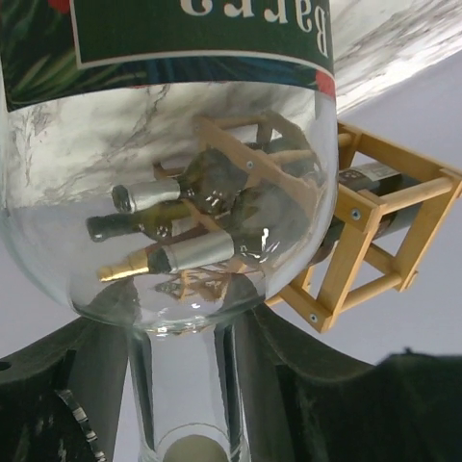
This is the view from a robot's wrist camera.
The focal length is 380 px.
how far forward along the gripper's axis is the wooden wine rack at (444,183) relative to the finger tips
14.3 cm
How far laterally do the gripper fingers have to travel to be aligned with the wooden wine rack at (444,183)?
20.7 cm right
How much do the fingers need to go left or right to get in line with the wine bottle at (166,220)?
0.1 cm left
